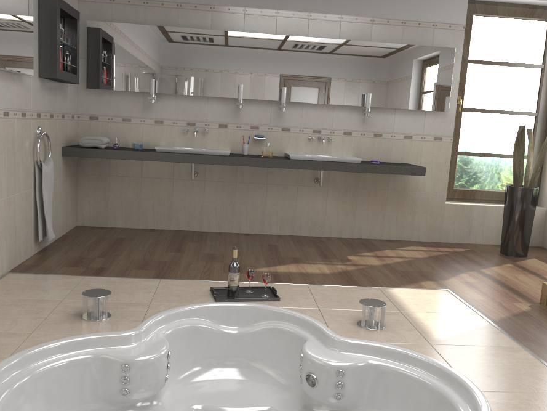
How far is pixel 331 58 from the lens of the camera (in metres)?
5.14

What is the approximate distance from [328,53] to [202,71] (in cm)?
118

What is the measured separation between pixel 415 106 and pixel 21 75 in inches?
136

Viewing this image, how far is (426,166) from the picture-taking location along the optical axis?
545cm

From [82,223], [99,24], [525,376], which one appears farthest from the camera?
[82,223]

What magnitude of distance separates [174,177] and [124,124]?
67 centimetres

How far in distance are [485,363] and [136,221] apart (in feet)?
11.9

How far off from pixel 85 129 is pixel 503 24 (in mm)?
4228

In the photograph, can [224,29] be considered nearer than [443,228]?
Yes

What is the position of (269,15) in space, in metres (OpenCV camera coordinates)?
(-0.04, -1.77, 5.12)

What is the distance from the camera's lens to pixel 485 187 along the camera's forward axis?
573cm

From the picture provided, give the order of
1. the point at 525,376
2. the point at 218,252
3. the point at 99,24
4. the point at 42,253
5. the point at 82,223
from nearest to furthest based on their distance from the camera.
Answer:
the point at 525,376
the point at 42,253
the point at 218,252
the point at 99,24
the point at 82,223

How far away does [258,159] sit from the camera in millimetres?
4805

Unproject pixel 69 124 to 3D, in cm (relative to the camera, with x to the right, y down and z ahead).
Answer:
(-182, -72, 487)

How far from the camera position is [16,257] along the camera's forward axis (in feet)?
12.3

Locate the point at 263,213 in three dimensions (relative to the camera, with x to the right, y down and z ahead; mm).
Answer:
(-104, 79, 5385)

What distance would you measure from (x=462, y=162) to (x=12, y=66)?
4.27 metres

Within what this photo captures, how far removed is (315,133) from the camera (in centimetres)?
531

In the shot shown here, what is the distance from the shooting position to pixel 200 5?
505cm

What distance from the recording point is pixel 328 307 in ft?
10.9

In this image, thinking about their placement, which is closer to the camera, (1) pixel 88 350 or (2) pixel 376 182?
(1) pixel 88 350

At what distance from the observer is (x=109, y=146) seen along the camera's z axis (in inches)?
200

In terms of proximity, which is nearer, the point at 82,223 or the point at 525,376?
the point at 525,376
